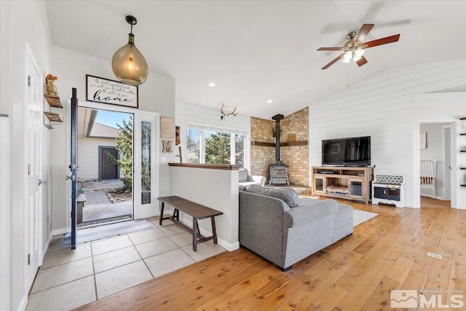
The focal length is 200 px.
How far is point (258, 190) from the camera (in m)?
2.561
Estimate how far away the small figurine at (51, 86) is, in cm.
250.4
